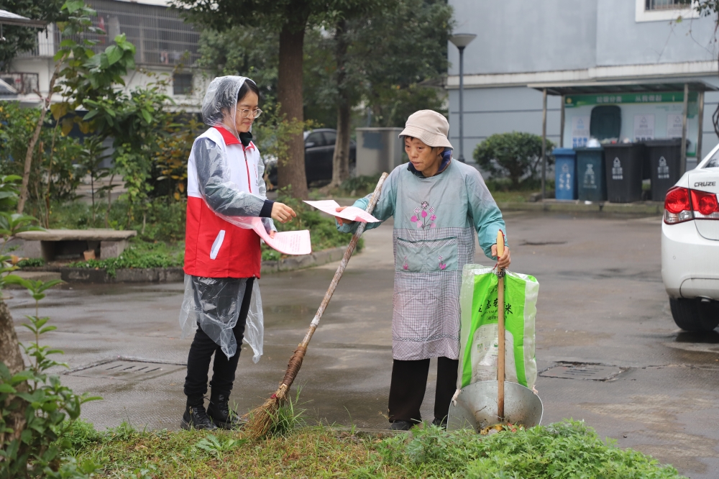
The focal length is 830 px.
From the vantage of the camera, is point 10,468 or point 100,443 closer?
point 10,468

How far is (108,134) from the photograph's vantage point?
10570 millimetres

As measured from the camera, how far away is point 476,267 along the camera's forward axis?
385 cm

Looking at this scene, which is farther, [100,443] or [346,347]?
[346,347]

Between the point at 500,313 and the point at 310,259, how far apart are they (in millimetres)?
6878

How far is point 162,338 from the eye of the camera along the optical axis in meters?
6.59

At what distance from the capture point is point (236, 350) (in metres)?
4.22

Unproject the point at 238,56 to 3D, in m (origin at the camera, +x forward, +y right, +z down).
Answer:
(25.22, -3.69, -5.58)

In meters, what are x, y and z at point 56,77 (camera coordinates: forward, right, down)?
(10.03, -3.67, -1.97)

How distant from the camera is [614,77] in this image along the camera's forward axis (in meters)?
21.2

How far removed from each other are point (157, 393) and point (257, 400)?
0.64 metres

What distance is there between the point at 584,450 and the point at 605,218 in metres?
13.4

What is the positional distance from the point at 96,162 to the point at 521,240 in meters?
6.28

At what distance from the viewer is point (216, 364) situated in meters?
4.25

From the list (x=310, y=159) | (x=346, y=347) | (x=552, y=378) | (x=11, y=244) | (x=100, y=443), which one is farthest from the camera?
(x=310, y=159)

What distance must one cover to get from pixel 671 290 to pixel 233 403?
3.23 m

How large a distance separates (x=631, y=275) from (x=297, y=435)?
639cm

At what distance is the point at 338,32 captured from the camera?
21.2 meters

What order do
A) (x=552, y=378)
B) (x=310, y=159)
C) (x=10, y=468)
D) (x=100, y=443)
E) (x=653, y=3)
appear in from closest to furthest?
(x=10, y=468) < (x=100, y=443) < (x=552, y=378) < (x=653, y=3) < (x=310, y=159)

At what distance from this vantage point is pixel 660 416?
429 cm

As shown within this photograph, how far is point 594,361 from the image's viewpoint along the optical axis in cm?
561

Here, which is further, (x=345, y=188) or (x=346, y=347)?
(x=345, y=188)

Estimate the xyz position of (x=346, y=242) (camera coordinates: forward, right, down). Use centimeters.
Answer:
(1148, -18, 3)
